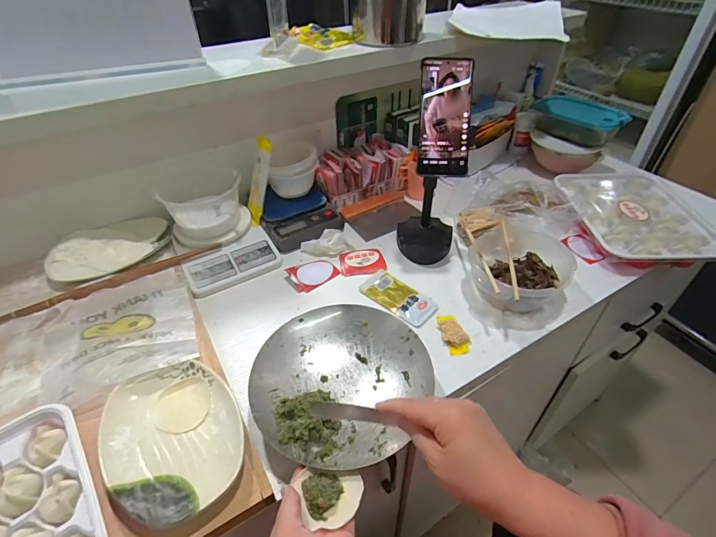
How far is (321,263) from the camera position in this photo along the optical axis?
691 mm

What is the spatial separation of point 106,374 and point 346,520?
340mm

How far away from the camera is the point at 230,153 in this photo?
2.393 ft

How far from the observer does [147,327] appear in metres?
0.569

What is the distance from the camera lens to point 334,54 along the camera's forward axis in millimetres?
693

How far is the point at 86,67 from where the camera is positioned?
0.623 meters

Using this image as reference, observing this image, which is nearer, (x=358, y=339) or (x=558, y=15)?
(x=358, y=339)

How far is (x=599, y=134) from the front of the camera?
2.673 feet

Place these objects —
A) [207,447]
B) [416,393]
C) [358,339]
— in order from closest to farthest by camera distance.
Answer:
[207,447], [416,393], [358,339]

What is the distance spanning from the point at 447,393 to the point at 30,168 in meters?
0.790

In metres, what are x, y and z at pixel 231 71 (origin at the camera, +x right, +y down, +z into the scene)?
(-0.203, -0.317, 0.626)

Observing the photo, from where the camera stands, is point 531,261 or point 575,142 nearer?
point 531,261

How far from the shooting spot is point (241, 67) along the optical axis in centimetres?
63.5

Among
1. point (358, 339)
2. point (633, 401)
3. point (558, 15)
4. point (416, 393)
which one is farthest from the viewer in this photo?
point (633, 401)

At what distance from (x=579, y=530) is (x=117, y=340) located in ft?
1.802

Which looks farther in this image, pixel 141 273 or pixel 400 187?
pixel 400 187

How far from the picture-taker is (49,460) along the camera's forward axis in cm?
41.8

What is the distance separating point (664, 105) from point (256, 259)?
1.523m

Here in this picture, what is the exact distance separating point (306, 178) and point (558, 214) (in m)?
0.480

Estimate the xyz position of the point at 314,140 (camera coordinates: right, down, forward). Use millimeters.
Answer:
(-91, -267, 813)

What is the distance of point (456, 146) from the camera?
0.552 metres

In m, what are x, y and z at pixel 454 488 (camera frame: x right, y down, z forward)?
(0.079, 0.180, 0.318)

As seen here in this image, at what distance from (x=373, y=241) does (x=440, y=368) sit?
11.37 inches
